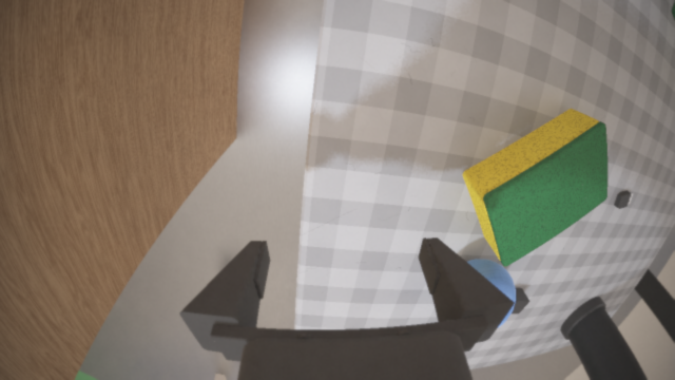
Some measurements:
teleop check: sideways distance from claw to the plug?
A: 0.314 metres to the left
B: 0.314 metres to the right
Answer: B
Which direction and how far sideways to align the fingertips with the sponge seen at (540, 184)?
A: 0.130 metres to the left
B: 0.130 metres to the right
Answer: B
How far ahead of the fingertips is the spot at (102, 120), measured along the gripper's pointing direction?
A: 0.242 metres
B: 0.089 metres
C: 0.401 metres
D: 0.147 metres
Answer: A
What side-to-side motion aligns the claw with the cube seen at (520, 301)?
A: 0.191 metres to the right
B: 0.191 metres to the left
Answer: A
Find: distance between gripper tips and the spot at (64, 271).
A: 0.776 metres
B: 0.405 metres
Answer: B
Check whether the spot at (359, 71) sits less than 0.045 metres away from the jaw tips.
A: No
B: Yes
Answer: A
